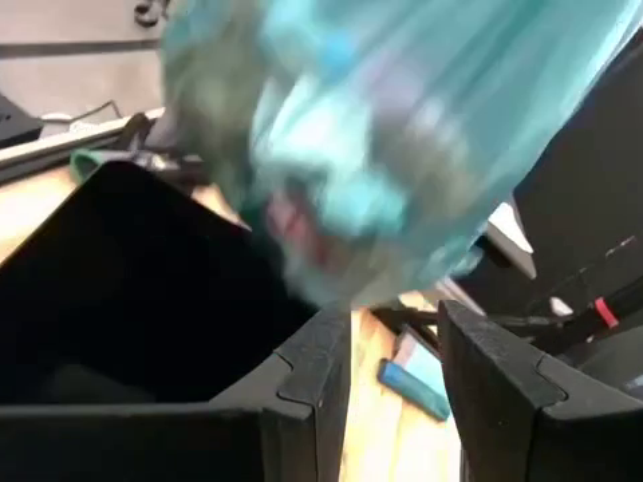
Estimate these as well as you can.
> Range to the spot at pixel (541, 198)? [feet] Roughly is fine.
about 8 ft
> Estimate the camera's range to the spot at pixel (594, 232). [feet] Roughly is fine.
about 7 ft
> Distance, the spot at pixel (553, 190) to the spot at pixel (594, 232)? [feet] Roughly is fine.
about 1 ft
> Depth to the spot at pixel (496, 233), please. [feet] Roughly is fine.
about 4 ft
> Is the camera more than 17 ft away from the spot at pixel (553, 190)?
no
